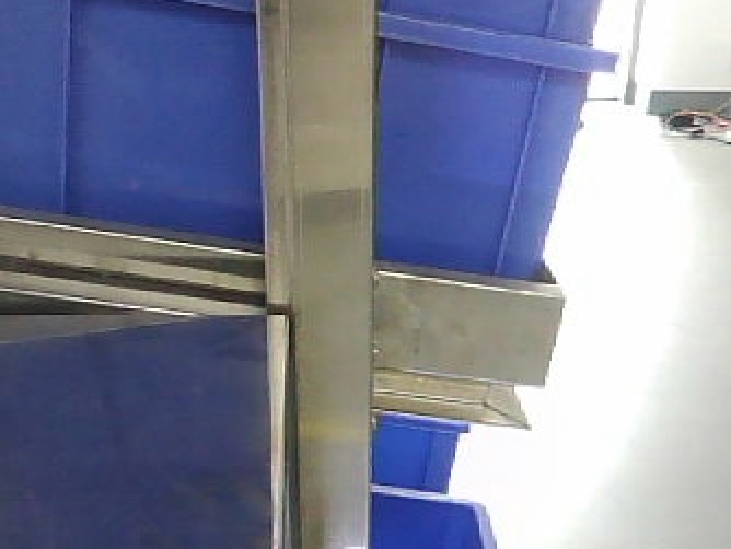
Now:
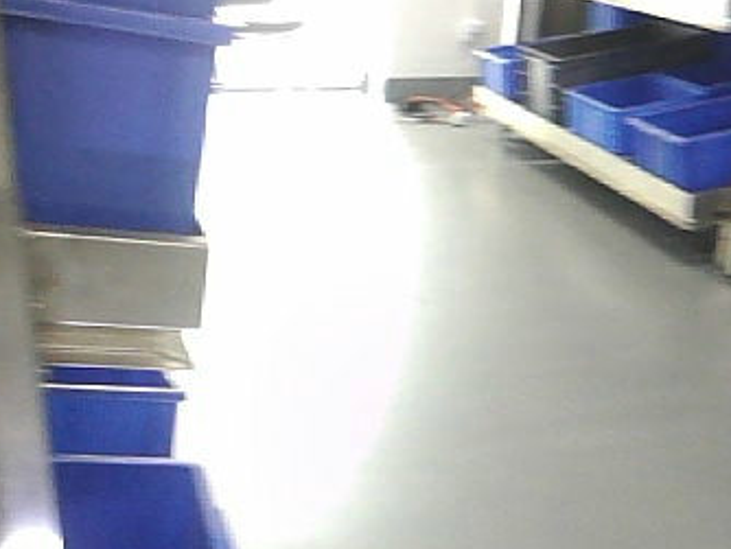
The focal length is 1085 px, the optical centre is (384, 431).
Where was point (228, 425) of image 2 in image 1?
[479, 449]
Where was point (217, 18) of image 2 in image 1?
[594, 43]
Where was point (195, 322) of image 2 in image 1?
[536, 380]
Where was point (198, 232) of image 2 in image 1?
[550, 279]
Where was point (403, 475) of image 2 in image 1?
[664, 523]
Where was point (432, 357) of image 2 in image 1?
[698, 394]
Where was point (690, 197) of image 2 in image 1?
out of view
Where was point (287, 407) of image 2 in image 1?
[540, 436]
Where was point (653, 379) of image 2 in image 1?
out of view
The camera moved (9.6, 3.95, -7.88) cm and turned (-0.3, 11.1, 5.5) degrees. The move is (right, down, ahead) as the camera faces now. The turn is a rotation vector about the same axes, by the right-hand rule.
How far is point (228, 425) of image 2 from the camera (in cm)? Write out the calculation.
In image 1: (479, 449)
Lens distortion: small
Corrected for the turn = (479, 449) rotated by (0.3, -11.1, -5.5) degrees = (269, 444)
Disparity in x = 269 − 228 = 41 px
Pixels from centre = 269 − 384 = -115 px
Depth = (focal length × move right − pixels from centre × move ahead) / disparity = (1085 × 9.6 − (-115) × (-7.88)) / 41 = (10416 − 906.2) / 41 = 9509.8 / 41 = 231.9 cm
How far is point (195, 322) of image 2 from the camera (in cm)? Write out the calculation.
In image 1: (536, 380)
Lens distortion: small
Corrected for the turn = (536, 380) rotated by (0.3, -11.1, -5.5) degrees = (319, 371)
Disparity in x = 319 − 195 = 124 px
Pixels from centre = 319 − 384 = -65 px
Depth = (focal length × move right − pixels from centre × move ahead) / disparity = (1085 × 9.6 − (-65) × (-7.88)) / 124 = (10416 − 512.2) / 124 = 9903.8 / 124 = 79.9 cm
